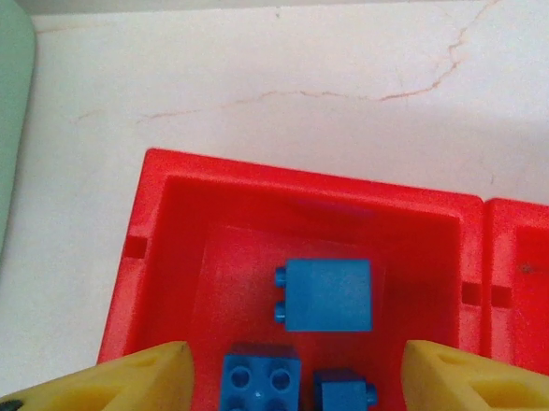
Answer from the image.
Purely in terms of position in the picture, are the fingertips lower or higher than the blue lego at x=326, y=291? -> Lower
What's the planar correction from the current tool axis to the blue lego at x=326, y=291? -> Right: 13 millimetres, down: 24 millimetres
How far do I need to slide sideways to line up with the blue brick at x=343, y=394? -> Right: 20 millimetres
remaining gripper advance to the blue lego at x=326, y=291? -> Around 63 millimetres
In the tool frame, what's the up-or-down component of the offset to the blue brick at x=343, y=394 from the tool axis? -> Down: 59 millimetres
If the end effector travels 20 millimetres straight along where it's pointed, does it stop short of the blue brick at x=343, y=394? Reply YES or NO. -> YES
